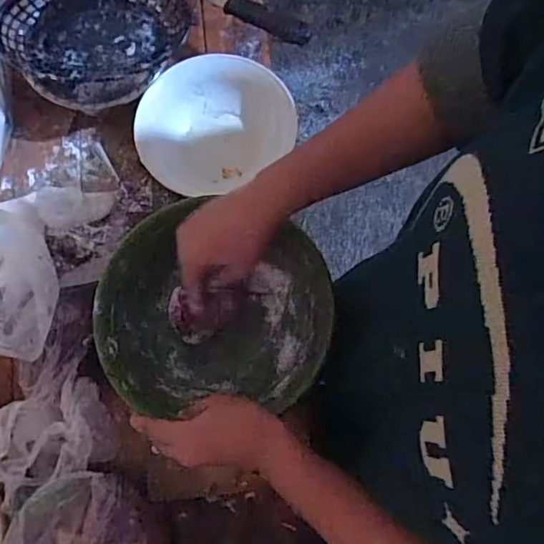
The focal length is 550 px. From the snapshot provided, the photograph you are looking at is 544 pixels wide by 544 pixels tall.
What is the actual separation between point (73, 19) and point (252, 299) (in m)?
0.395

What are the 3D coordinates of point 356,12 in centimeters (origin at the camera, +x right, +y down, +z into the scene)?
(26.6, -81.9, 173.4)

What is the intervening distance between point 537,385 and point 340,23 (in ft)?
5.087

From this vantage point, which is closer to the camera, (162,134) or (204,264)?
(204,264)

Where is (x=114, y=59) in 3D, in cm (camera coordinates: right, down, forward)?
(-18.7, -25.2, 65.2)

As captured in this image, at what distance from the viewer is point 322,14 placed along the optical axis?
1.716m

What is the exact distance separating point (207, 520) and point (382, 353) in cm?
26.3

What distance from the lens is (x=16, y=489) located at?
0.553 m

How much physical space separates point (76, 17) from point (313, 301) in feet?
1.441

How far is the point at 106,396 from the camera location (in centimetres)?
61.5

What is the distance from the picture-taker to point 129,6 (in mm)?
657

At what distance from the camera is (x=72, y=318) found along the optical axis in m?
0.613

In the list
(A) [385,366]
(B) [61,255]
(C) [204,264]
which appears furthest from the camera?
(B) [61,255]

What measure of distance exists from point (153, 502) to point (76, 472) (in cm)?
8.7

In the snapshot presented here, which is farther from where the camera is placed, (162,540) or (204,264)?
(162,540)

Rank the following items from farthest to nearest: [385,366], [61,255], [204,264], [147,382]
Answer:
[61,255] → [147,382] → [385,366] → [204,264]

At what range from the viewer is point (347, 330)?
568 mm

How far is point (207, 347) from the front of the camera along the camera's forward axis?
63.3cm

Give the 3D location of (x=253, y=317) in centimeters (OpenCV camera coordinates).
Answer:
(-2.1, 5.3, 64.2)

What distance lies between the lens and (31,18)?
0.643 metres

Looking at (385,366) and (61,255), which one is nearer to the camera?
(385,366)

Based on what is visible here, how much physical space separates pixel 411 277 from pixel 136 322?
30.2cm

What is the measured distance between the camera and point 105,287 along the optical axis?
1.847 feet
